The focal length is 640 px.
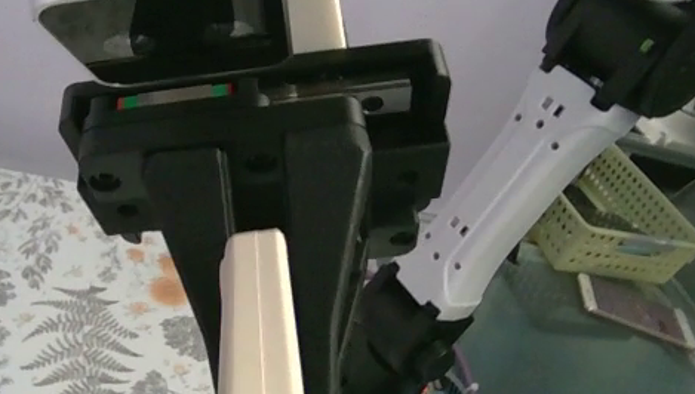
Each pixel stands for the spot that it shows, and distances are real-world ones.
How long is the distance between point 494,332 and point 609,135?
1.219 feet

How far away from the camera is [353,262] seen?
15.0 cm

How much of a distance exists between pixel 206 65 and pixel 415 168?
0.221ft

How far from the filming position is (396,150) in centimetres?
17.4

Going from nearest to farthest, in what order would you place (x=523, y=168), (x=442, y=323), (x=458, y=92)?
(x=523, y=168)
(x=442, y=323)
(x=458, y=92)

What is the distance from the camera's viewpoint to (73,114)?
0.532 ft

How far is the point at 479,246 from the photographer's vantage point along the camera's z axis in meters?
0.479

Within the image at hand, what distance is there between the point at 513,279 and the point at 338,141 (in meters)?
0.745

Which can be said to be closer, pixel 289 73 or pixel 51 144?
pixel 289 73

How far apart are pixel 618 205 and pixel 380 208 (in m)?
0.964

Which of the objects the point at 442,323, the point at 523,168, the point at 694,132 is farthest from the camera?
the point at 694,132

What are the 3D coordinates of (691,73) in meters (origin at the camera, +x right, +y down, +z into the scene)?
(0.203, -0.073, 0.412)

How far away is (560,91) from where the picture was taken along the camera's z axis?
1.451ft

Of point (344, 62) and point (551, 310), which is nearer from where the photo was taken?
point (344, 62)

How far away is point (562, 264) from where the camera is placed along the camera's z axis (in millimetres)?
893

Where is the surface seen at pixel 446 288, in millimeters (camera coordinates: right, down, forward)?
(73, 69, 489)

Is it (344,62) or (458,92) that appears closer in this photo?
(344,62)

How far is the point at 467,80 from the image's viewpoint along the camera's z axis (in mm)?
789

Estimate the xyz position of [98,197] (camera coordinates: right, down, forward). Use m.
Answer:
(-0.066, 0.000, 0.163)

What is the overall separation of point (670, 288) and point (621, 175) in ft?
0.655

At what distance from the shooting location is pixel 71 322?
0.550 metres

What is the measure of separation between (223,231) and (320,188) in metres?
0.025

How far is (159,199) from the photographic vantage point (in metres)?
0.149
